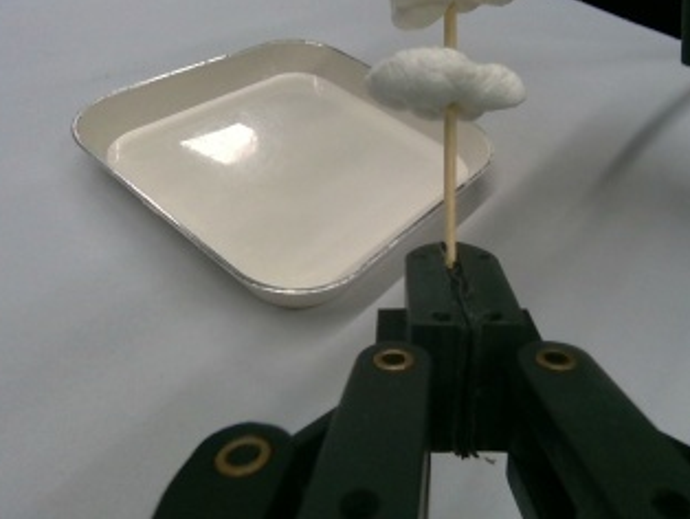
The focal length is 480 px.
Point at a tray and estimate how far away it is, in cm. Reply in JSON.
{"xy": [251, 141], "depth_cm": 23.7}
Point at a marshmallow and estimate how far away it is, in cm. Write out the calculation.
Position in the image: (427, 78)
Endpoints: (446, 49), (446, 106)
Apparent size = 106 − 49 = 57 px
Physical size ≈ 1.2 cm
Depth = focal length × physical size / apparent size = 480 × 1.2 / 57 = 10.1 cm
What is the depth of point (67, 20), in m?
0.29
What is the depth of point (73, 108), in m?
0.23
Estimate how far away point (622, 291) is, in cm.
21.1
